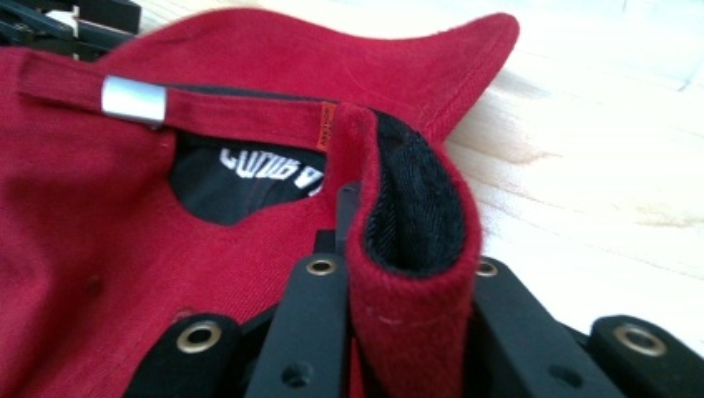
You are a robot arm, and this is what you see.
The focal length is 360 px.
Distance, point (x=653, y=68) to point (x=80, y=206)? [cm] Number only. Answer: 25.5
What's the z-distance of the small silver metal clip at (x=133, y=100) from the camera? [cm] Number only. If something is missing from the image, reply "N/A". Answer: 15.6
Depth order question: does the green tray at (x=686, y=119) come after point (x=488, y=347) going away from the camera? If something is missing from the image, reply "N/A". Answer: N/A
